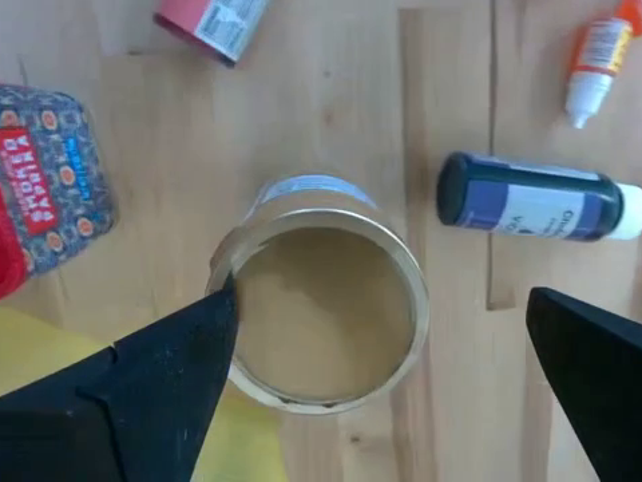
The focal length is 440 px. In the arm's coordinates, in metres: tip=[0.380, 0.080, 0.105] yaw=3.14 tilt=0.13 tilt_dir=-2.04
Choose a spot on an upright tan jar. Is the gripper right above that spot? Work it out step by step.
Upright tan jar: at (324, 315)
Spot straight below the gripper: (392, 304)
Offset right in the image ~ -0.017 m
Offset up in the image ~ -0.003 m
Image right, in the arm's axes = (cos(yaw), sin(yaw)) = (cos(3.14), sin(3.14)) = (-1.000, 0.002)
Image up, in the arm's axes = (-sin(yaw), cos(yaw)) = (-0.002, -1.000)
Move = offset right * image right + offset up * image up = -0.017 * (-1.000, 0.002) + (-0.003) * (-0.002, -1.000) = (0.017, 0.003) m
New position = tip + move = (0.380, 0.080) + (0.017, 0.003) = (0.397, 0.083) m
Distance to move = sqrt(0.017**2 + 0.003**2) = 0.017 m
Lined up (within 0.02 m)? 0.017 < 0.02, so yes
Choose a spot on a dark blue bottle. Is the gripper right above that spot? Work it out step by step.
Dark blue bottle: at (535, 205)
Spot straight below the gripper: (392, 304)
Offset right in the image ~ 0.075 m
Offset up in the image ~ 0.012 m
Image right, in the arm's axes = (cos(yaw), sin(yaw)) = (cos(3.14), sin(3.14)) = (-1.000, 0.002)
Image up, in the arm's axes = (-sin(yaw), cos(yaw)) = (-0.002, -1.000)
Move = offset right * image right + offset up * image up = 0.075 * (-1.000, 0.002) + 0.012 * (-0.002, -1.000) = (-0.075, -0.012) m
New position = tip + move = (0.380, 0.080) + (-0.075, -0.012) = (0.305, 0.068) m
Distance to move = sqrt((-0.075)**2 + (-0.012)**2) = 0.076 m
Lined up (within 0.02 m)? 0.076 >= 0.02, so no
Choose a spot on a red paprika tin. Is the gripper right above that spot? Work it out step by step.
Red paprika tin: at (0, 181)
Spot straight below the gripper: (392, 304)
Offset right in the image ~ -0.116 m
Offset up in the image ~ 0.028 m
Image right, in the arm's axes = (cos(yaw), sin(yaw)) = (cos(3.14), sin(3.14)) = (-1.000, 0.002)
Image up, in the arm's axes = (-sin(yaw), cos(yaw)) = (-0.002, -1.000)
Move = offset right * image right + offset up * image up = -0.116 * (-1.000, 0.002) + 0.028 * (-0.002, -1.000) = (0.116, -0.028) m
New position = tip + move = (0.380, 0.080) + (0.116, -0.028) = (0.496, 0.052) m
Distance to move = sqrt(0.116**2 + (-0.028)**2) = 0.119 m
Lined up (within 0.02 m)? 0.119 >= 0.02, so no
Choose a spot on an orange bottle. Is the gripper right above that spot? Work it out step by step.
Orange bottle: at (595, 55)
Spot straight below the gripper: (392, 304)
Offset right in the image ~ 0.106 m
Offset up in the image ~ 0.077 m
Image right, in the arm's axes = (cos(yaw), sin(yaw)) = (cos(3.14), sin(3.14)) = (-1.000, 0.002)
Image up, in the arm's axes = (-sin(yaw), cos(yaw)) = (-0.002, -1.000)
Move = offset right * image right + offset up * image up = 0.106 * (-1.000, 0.002) + 0.077 * (-0.002, -1.000) = (-0.106, -0.077) m
New position = tip + move = (0.380, 0.080) + (-0.106, -0.077) = (0.274, 0.003) m
Distance to move = sqrt((-0.106)**2 + (-0.077)**2) = 0.131 m
Lined up (within 0.02 m)? 0.131 >= 0.02, so no
